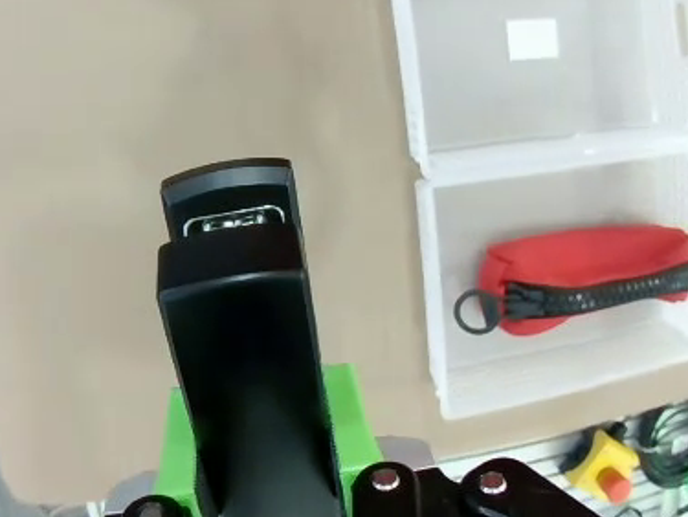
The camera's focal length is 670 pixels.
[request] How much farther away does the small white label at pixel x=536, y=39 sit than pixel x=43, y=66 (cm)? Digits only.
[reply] 13.0
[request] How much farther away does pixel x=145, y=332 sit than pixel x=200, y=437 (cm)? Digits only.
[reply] 43.3
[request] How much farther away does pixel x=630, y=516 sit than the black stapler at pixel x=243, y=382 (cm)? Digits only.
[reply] 76.9
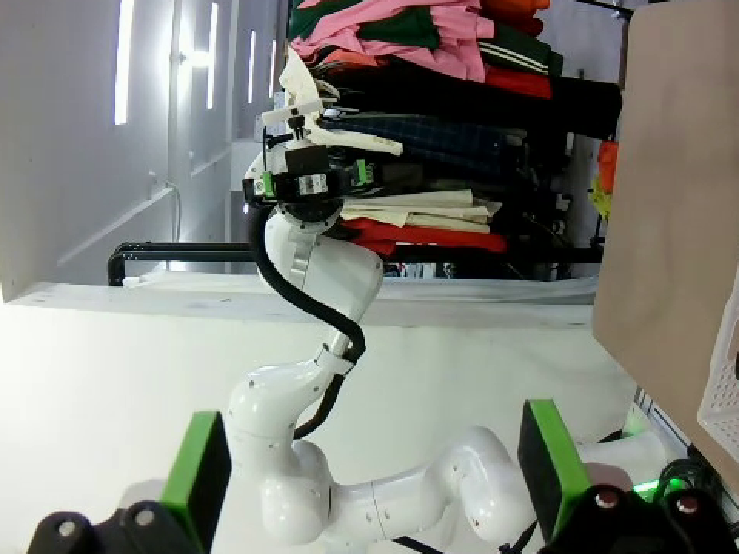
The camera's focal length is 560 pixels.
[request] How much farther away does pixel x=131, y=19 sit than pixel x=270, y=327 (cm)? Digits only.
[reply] 105.1
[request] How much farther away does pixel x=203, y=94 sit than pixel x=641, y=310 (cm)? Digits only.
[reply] 333.6
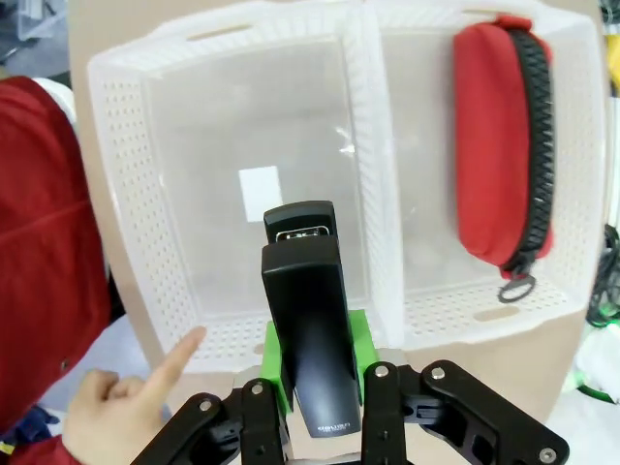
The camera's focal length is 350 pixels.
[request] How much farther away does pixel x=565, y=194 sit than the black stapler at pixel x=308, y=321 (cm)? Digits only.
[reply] 15.7
